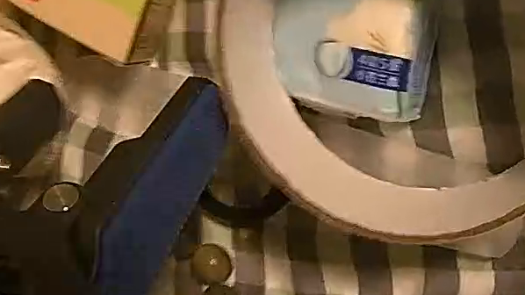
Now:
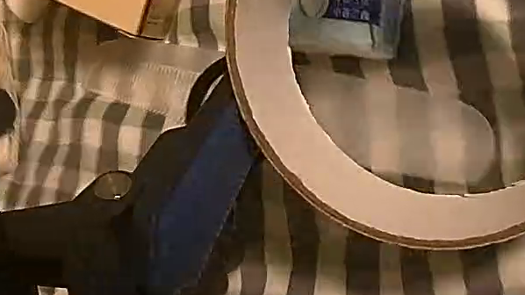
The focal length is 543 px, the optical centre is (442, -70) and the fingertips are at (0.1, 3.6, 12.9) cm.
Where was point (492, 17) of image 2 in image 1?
out of view
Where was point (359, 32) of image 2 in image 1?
[385, 99]
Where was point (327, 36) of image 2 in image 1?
[347, 98]
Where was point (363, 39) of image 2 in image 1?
[389, 106]
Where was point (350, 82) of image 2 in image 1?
[367, 137]
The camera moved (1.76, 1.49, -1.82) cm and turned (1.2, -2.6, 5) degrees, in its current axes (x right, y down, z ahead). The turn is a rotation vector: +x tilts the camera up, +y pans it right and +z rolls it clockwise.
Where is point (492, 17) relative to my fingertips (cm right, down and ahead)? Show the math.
Same point in image 1: out of view, so can't triangulate
Estimated depth ≈ 14.7 cm
Right of the camera = (x - centre x) × depth / focal length = (492 - 442) × 14.7 / 543 = 1.4 cm
Down from the camera = (y - centre y) × depth / focal length = (17 - (-70)) × 14.7 / 543 = 2.4 cm
From the fingertips = (right, down, depth) - fingertips = (1.4, 2.4, 14.7) - (0.1, 3.6, 12.9) = (1.3, -1.2, 1.8) cm
Between the fingers? no
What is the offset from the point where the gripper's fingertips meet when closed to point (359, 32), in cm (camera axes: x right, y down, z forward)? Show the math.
Same point in image 1: (385, 99)
Lens distortion: small
Corrected for the turn = (385, 99) rotated by (-1.2, 2.6, -5) degrees = (425, 114)
Disparity in y = 114 - 32 = 82 px
Pixels from centre = 114 - (-70) = 184 px
Depth = (focal length × move down - pixels from centre × move ahead) / disparity = (543 × 1.49 - 184 × (-1.82)) / 82 = (809.07 - (-334.88)) / 82 = 1143.95 / 82 = 14.0 cm
Right of the camera = (x - centre x) × depth / focal length = (359 - 442) × 14.0 / 543 = -2.1 cm
Down from the camera = (y - centre y) × depth / focal length = (32 - (-70)) × 14.0 / 543 = 2.6 cm
From the fingertips = (right, down, depth) - fingertips = (-2.1, 2.6, 14.0) - (0.1, 3.6, 12.9) = (-2.2, -1.0, 1.1) cm
Between the fingers? maybe
